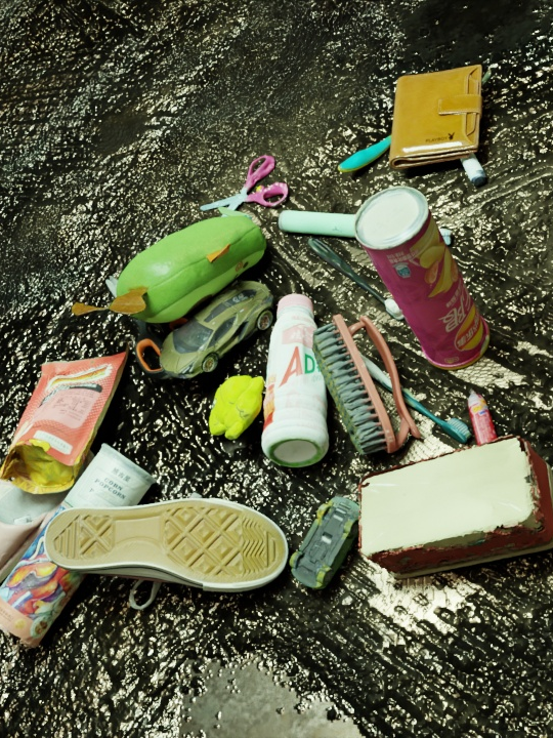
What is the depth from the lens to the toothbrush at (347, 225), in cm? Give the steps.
Opposite edges: (278, 221), (452, 233)
True size across the line of sight ≈ 20.3 cm
Size in pixels = √((452 − 278)² + (233 − 221)²) = 174 px
Focal length ≈ 940 px
Depth = focal length × true size ÷ size in pixels = 940 × 20.3 ÷ 174 = 109.7 cm
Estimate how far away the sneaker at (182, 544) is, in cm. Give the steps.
Opposite edges: (47, 527), (288, 555)
True size across the line of sight ≈ 24.4 cm
Size in pixels = √((288 − 47)² + (555 − 527)²) = 243 px
Depth = focal length × true size ÷ size in pixels = 940 × 24.4 ÷ 243 = 94.4 cm
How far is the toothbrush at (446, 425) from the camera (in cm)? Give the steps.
Opposite edges: (364, 362), (469, 438)
True size across the line of sight ≈ 13.3 cm
Size in pixels = √((469 − 364)² + (438 − 362)²) = 130 px
Depth = focal length × true size ÷ size in pixels = 940 × 13.3 ÷ 130 = 96.2 cm
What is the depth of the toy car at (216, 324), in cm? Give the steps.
Opposite edges: (161, 373), (269, 290)
True size across the line of sight ≈ 15.7 cm
Size in pixels = √((269 − 161)² + (373 − 290)²) = 136 px
Depth = focal length × true size ÷ size in pixels = 940 × 15.7 ÷ 136 = 108.5 cm
